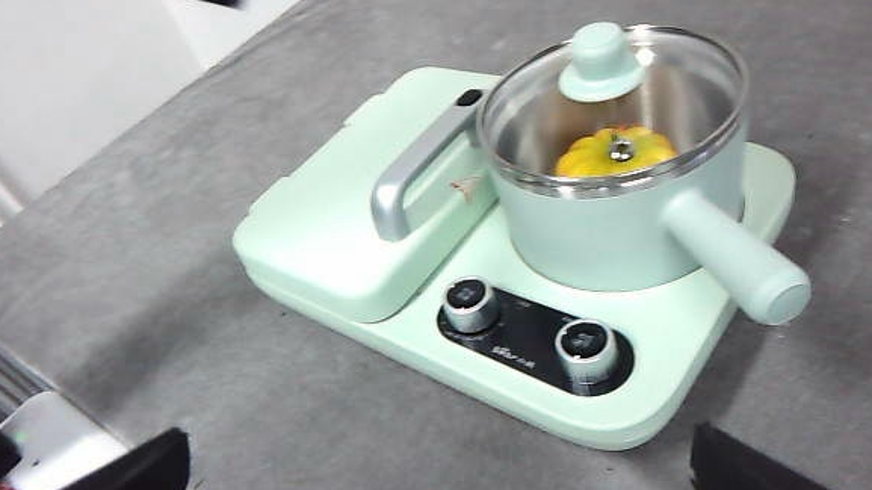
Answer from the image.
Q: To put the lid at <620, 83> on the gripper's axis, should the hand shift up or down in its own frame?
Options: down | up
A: up
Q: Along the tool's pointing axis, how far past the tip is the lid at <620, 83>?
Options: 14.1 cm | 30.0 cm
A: 30.0 cm
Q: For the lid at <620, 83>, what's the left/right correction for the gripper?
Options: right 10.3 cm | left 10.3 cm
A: right 10.3 cm
